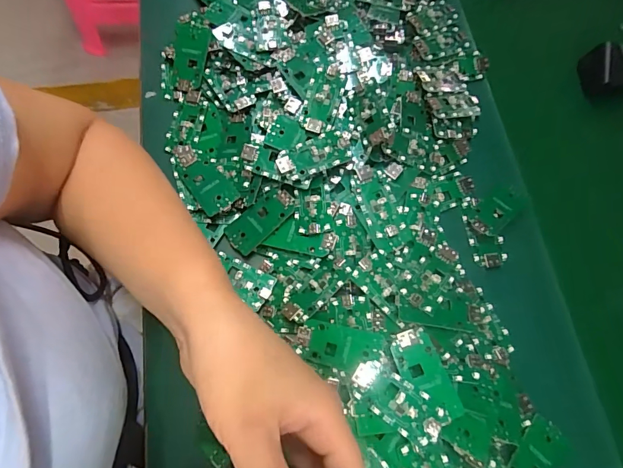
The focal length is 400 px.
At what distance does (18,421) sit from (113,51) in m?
1.493

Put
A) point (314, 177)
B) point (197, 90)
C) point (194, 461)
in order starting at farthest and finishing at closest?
point (197, 90), point (314, 177), point (194, 461)

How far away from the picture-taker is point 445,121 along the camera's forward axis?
0.368 meters

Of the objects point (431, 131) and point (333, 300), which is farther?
point (431, 131)

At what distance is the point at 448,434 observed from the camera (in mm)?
269

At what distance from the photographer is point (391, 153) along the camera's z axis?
34.3 centimetres

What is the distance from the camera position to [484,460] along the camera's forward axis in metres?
0.267

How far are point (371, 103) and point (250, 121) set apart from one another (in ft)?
0.363

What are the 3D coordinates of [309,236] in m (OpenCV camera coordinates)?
(-0.002, 0.002, 0.327)

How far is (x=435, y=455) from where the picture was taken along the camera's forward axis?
0.265 m

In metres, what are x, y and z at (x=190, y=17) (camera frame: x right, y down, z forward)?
(-0.123, -0.221, 0.404)

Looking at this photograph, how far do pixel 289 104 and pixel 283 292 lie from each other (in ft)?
0.541

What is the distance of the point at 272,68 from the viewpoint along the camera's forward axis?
1.194 ft

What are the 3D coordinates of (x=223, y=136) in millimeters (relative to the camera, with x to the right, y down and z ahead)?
(-80, -89, 362)

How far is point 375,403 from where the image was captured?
0.270 m

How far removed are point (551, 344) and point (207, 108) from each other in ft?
1.211

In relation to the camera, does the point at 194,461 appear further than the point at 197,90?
No

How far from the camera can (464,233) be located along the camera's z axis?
351 mm

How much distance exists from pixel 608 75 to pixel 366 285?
324 millimetres

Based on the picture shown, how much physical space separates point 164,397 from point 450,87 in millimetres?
373

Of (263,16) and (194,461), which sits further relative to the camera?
(263,16)

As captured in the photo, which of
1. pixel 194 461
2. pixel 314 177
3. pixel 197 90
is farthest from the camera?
pixel 197 90

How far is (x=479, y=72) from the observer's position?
0.403 metres
